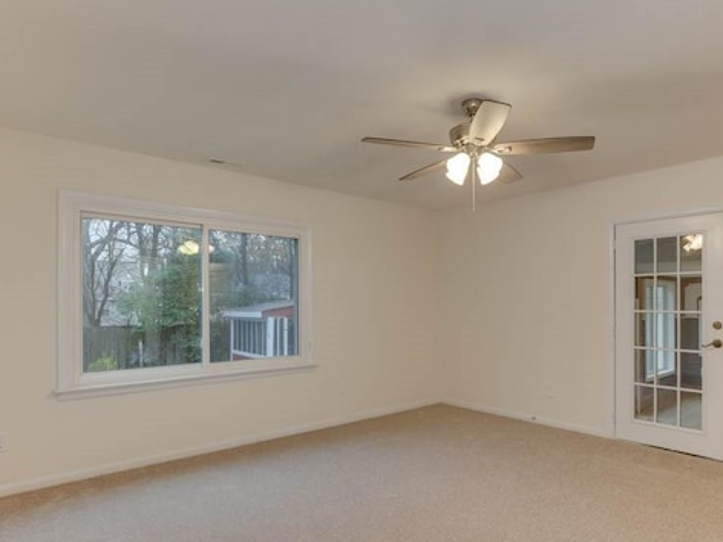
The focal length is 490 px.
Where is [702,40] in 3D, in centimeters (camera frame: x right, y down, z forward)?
(149, -100, 206)

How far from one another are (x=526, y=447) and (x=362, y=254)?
97.9 inches

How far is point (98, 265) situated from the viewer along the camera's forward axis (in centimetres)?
376

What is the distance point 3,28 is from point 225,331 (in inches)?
105

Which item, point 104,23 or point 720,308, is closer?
point 104,23

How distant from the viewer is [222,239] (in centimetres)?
437

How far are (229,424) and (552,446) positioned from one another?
108 inches

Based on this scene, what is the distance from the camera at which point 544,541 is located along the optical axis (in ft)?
7.90

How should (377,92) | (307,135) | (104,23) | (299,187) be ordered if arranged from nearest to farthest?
(104,23) < (377,92) < (307,135) < (299,187)

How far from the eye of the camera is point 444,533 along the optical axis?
99.6 inches

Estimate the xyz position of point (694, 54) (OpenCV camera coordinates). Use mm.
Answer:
(1535, -997, 2179)

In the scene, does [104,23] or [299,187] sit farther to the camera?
[299,187]

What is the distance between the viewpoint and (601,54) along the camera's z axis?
2.21 metres

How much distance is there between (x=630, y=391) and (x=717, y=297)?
41.8 inches

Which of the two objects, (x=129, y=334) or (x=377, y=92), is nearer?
(x=377, y=92)

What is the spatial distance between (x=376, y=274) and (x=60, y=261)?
112 inches

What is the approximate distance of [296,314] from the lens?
481 cm

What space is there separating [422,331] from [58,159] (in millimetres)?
3825

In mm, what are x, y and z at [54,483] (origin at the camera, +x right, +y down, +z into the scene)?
(-2047, 1428, 3407)

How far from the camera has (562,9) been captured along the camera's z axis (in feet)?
6.24

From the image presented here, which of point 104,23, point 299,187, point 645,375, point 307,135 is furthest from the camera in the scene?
point 299,187

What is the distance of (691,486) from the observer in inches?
119

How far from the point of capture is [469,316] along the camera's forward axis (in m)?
5.50
